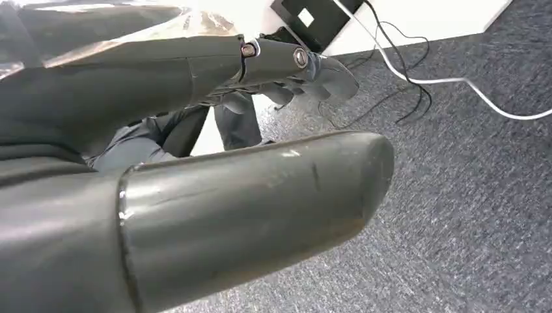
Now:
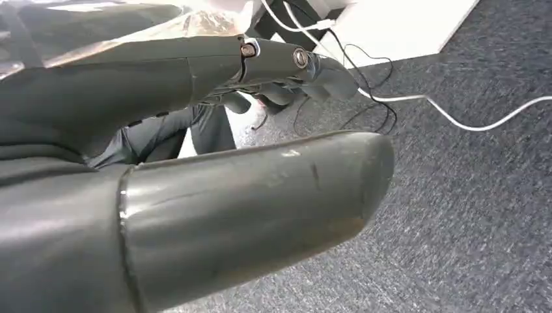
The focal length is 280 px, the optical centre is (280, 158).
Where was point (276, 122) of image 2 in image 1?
[300, 102]
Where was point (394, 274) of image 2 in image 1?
[416, 265]
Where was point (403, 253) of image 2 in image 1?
[428, 245]
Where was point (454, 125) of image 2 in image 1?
[496, 112]
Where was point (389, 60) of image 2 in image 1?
[426, 40]
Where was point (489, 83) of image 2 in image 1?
[542, 66]
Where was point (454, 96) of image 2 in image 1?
[498, 80]
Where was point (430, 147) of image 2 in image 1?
[466, 135]
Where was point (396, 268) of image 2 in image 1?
[420, 260]
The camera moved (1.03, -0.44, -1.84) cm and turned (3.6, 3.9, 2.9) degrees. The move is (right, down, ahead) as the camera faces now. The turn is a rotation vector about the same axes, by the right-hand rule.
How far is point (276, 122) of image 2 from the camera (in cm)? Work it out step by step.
Same point in image 1: (300, 102)
Lens distortion: small
With the camera's turn undone = (300, 102) rotated by (-3.6, -3.9, -2.9) degrees = (278, 120)
Disparity in x = 278 - 276 = 2 px, too small to triangulate
Depth ≈ 124.8 cm
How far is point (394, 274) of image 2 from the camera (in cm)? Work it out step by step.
Same point in image 1: (416, 265)
Lens distortion: small
With the camera's turn undone = (416, 265) rotated by (-3.6, -3.9, -2.9) degrees = (402, 275)
Disparity in x = 402 - 394 = 8 px, too small to triangulate
Depth ≈ 57.7 cm
